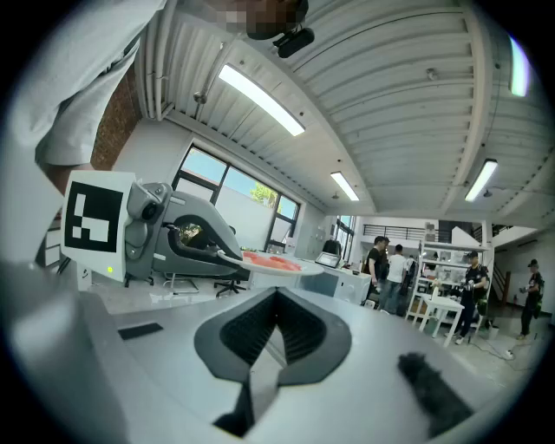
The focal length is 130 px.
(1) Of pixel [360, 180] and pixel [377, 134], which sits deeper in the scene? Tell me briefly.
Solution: Of pixel [360, 180] and pixel [377, 134], the one farther from the camera is pixel [360, 180].
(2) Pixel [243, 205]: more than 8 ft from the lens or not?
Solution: Yes
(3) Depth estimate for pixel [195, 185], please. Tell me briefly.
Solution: The camera sees pixel [195, 185] at a depth of 7.9 ft.
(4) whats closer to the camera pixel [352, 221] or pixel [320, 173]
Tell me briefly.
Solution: Of pixel [352, 221] and pixel [320, 173], the camera is closer to pixel [320, 173].
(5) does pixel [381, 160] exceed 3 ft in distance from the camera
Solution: Yes
